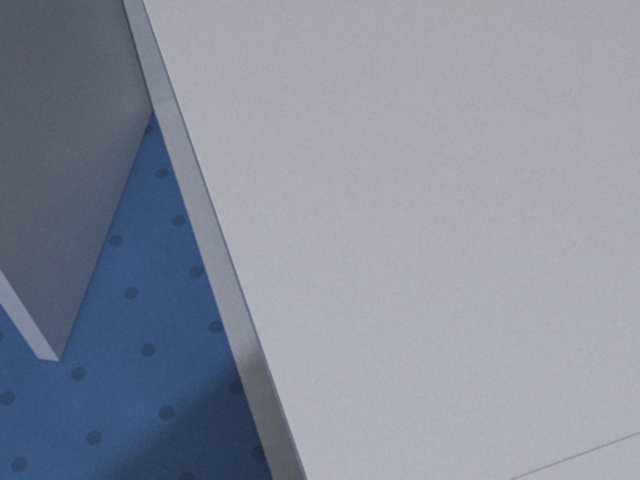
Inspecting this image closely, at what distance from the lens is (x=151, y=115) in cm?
65.2

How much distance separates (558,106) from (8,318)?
41.7cm

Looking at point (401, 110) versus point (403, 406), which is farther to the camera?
point (401, 110)

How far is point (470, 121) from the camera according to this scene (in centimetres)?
25.3

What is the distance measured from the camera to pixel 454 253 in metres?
0.228

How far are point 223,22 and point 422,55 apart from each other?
6.5 centimetres

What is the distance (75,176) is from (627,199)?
37.3cm

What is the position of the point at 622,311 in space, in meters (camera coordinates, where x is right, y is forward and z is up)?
(0.076, 0.217, -0.018)

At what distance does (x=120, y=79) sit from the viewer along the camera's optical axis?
57.9 cm

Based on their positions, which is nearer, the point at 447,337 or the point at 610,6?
the point at 447,337

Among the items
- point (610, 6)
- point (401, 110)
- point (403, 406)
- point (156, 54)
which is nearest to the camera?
point (403, 406)

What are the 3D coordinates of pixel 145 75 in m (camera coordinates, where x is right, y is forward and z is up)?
(-0.124, 0.614, 0.117)

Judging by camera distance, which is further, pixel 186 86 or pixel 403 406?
pixel 186 86

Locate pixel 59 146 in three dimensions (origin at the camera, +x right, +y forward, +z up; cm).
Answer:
(-15.0, 49.8, 5.4)

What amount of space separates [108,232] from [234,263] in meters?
0.386

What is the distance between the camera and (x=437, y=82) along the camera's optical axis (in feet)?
0.860

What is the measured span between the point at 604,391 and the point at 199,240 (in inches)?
15.66

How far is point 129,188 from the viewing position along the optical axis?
61.5 centimetres

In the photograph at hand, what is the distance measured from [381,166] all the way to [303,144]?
0.94 inches

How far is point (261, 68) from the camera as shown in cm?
26.8

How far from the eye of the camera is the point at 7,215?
0.447m

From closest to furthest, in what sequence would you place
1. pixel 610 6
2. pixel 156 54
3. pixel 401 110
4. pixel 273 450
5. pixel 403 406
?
pixel 403 406, pixel 401 110, pixel 610 6, pixel 273 450, pixel 156 54

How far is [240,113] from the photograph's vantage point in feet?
0.846
